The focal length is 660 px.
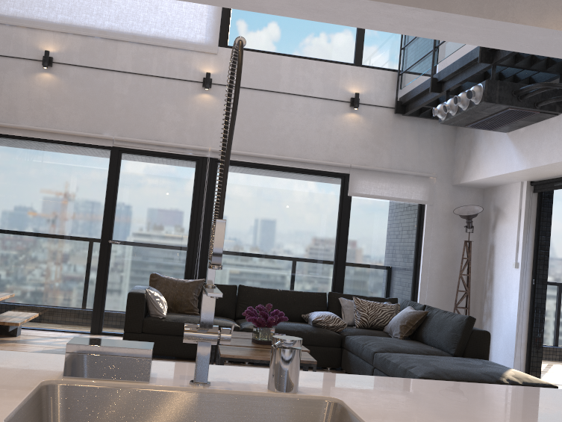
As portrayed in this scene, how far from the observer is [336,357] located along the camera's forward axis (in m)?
6.23

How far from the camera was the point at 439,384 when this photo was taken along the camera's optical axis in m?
1.95

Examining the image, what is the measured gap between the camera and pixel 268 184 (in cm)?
755

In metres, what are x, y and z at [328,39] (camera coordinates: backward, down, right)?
(-7.73, -1.99, 0.56)

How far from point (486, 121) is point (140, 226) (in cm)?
378

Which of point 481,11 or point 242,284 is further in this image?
point 242,284

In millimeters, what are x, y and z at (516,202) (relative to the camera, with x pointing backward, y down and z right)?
(-7045, -95, 2513)

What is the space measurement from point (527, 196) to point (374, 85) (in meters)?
2.15

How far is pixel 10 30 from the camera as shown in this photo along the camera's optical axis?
7109 mm

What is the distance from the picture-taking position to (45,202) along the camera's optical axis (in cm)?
714

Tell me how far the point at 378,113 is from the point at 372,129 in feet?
0.67

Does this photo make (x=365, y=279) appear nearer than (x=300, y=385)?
No

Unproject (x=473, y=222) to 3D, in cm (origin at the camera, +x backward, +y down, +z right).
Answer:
(-782, 13, 228)

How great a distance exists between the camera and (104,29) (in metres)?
7.26

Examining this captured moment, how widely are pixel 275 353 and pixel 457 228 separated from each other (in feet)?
21.3

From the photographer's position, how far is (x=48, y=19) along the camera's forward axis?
717 cm

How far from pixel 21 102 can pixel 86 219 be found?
56.0 inches

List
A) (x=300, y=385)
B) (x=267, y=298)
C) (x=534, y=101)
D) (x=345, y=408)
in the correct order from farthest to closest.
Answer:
(x=267, y=298) > (x=534, y=101) > (x=300, y=385) > (x=345, y=408)

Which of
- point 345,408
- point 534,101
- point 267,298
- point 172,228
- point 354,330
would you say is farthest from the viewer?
point 172,228

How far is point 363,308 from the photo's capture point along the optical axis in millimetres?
6717

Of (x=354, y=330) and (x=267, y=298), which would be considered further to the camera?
(x=267, y=298)

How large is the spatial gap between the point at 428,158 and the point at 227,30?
108 inches

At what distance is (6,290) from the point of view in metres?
7.03
